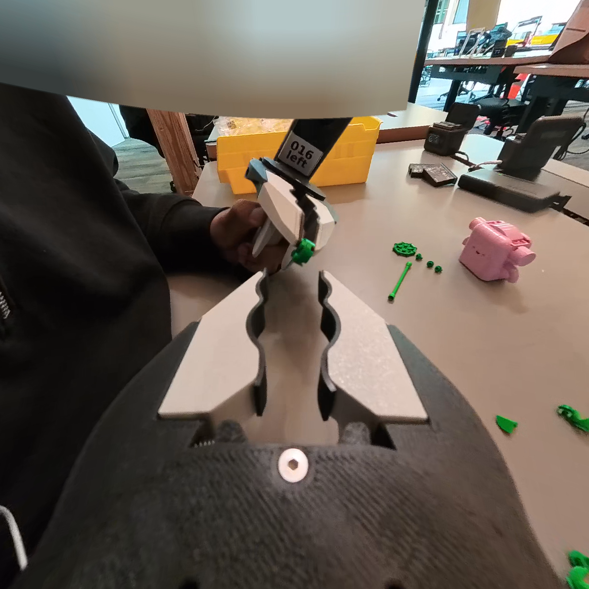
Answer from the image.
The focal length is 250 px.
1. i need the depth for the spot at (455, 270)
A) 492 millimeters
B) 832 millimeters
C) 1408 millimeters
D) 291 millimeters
D
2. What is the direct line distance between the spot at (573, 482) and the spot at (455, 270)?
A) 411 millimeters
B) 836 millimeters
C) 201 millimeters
C
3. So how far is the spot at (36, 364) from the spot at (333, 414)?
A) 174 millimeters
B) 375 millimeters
A
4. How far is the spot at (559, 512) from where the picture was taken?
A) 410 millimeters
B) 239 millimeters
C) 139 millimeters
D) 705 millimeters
C
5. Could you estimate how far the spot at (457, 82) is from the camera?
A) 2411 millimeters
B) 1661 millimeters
A
